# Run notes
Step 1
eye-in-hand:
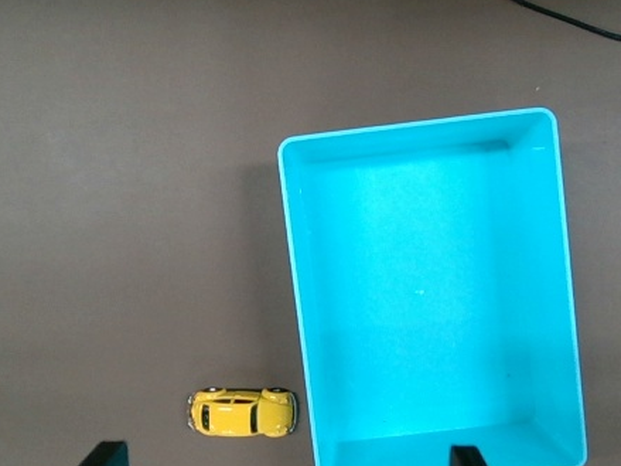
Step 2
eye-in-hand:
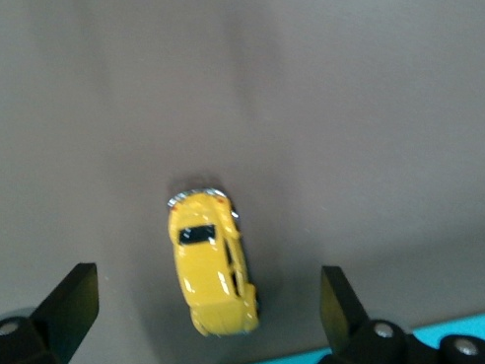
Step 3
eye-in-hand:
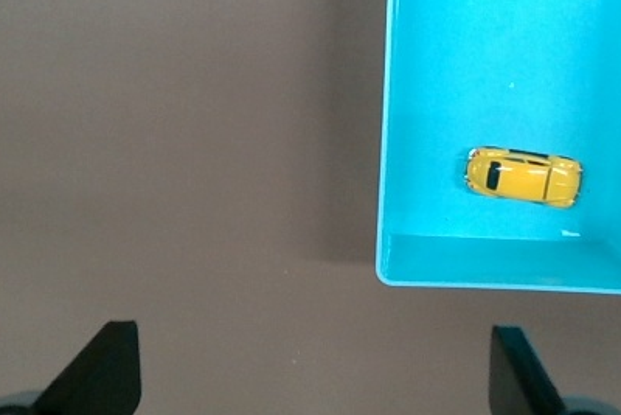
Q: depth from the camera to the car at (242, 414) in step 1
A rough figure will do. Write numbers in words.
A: five hundred fifty-two millimetres
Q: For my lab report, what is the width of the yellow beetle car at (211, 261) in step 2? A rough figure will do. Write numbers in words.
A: forty-seven millimetres
